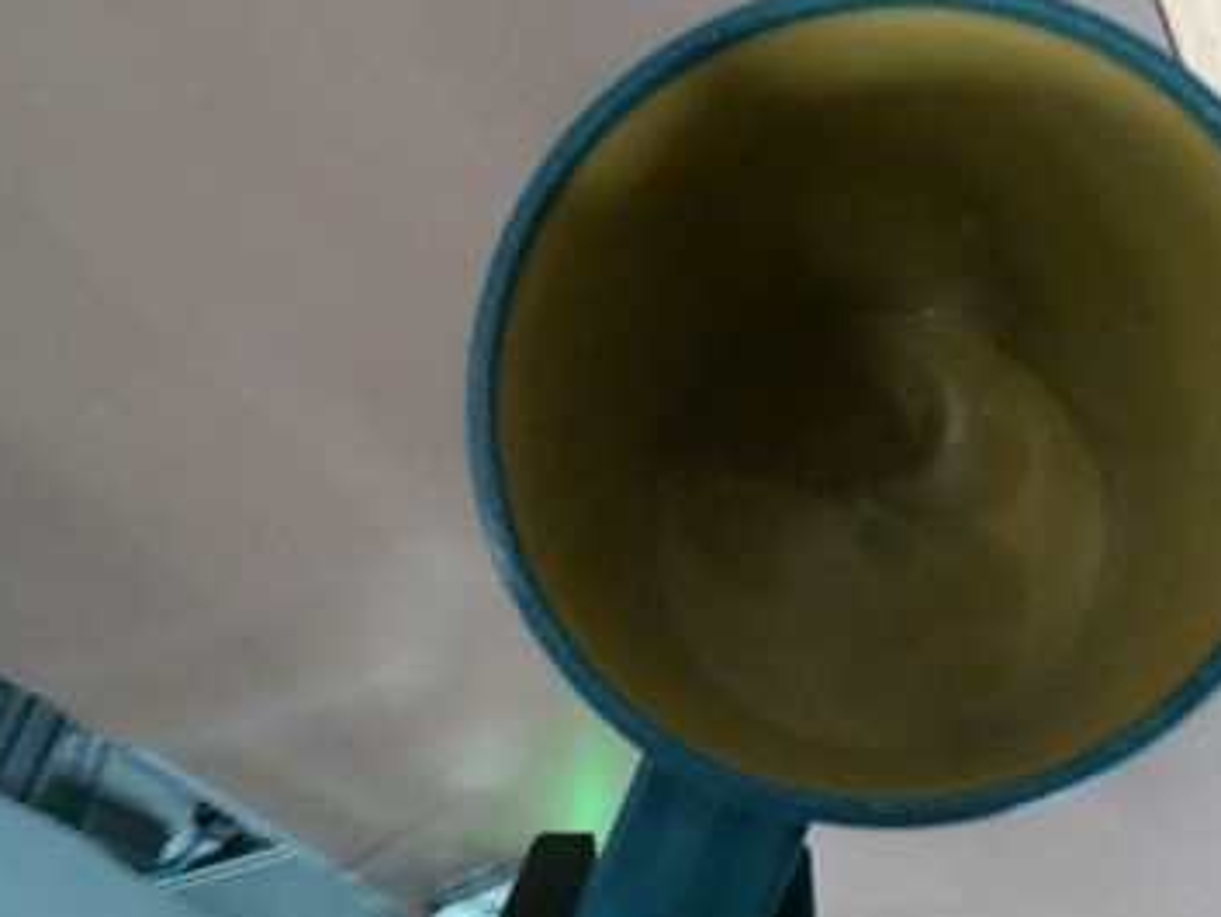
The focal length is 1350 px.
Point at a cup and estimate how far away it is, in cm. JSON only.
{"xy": [904, 347], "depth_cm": 21.6}
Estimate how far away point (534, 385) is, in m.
0.152
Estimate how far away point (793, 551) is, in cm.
22.1
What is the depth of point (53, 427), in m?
0.702
